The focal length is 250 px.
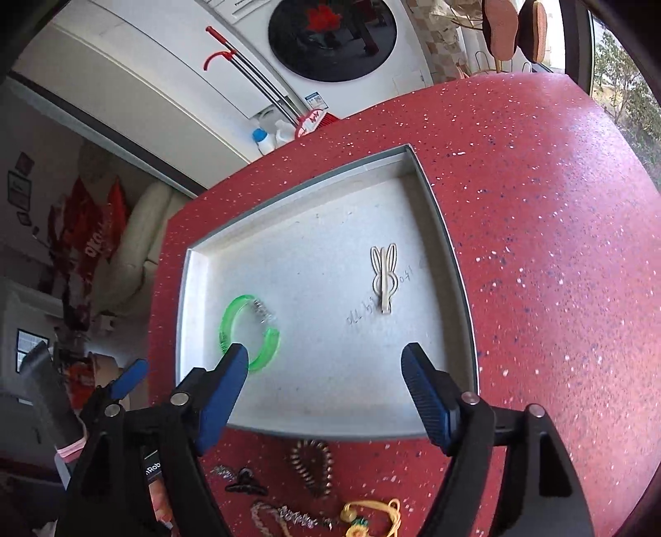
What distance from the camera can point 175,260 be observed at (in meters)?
0.384

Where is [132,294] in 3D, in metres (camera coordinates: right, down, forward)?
(-0.948, 0.061, 1.006)

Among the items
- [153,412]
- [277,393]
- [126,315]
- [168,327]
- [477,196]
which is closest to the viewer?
[153,412]

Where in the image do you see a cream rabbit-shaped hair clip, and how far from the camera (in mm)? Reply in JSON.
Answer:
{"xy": [386, 281], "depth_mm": 186}

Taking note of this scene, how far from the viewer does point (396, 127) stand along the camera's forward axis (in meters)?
0.226

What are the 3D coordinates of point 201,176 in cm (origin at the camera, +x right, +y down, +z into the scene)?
(-52.2, -45.5, 93.6)

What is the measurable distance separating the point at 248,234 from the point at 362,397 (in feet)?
0.686

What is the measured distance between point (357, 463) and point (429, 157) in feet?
0.876

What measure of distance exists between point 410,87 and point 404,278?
1.127m

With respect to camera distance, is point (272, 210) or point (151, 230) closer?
point (272, 210)

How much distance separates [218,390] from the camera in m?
0.077

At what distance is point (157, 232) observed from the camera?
2.985 feet

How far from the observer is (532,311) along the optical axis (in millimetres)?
129

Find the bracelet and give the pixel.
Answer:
(226, 322)

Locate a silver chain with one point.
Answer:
(289, 514)

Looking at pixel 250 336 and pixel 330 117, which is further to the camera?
pixel 330 117

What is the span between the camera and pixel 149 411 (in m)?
0.064

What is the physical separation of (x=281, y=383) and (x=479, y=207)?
8.60 inches

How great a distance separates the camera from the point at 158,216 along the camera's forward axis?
911 millimetres

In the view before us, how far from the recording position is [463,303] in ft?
0.461

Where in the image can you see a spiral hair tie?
(312,467)
